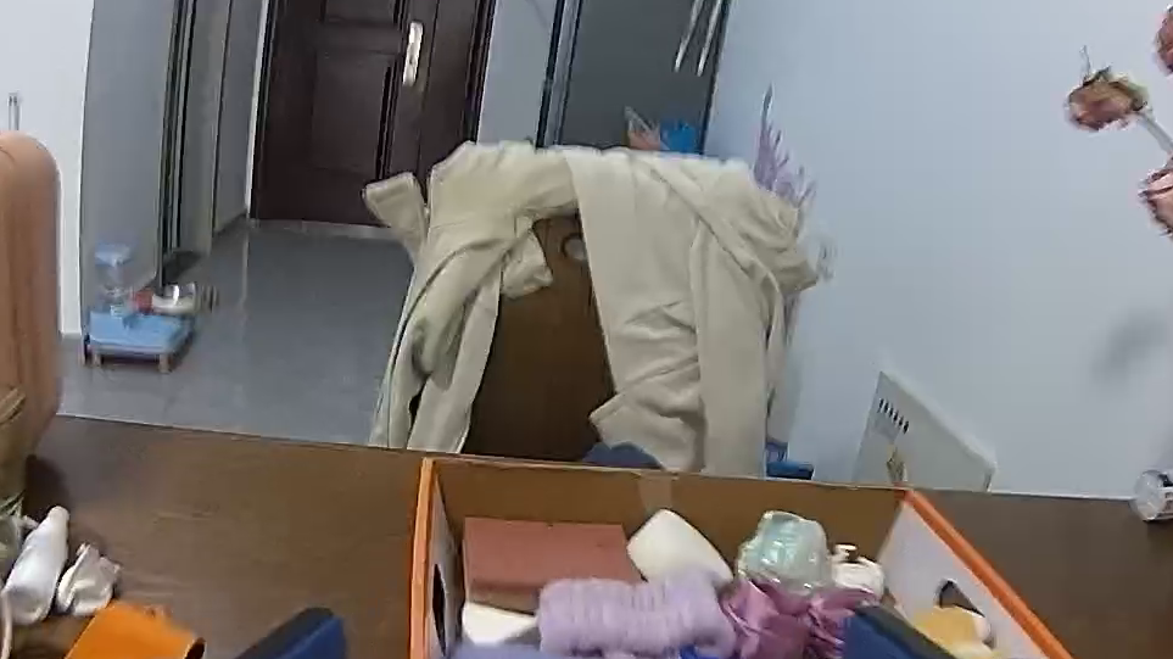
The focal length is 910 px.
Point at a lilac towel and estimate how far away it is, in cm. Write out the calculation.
Location: (632, 626)
Endpoints: (539, 635), (727, 620)
Span in pixels = √((727 - 539)² + (635 - 620)²) = 189 px
Actual span ≈ 9.9 cm
Depth = focal length · actual span / span in pixels = 910 · 9.9 / 189 = 47.7 cm
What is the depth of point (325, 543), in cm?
56.6
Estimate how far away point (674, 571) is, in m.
0.531
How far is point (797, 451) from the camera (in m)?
2.092
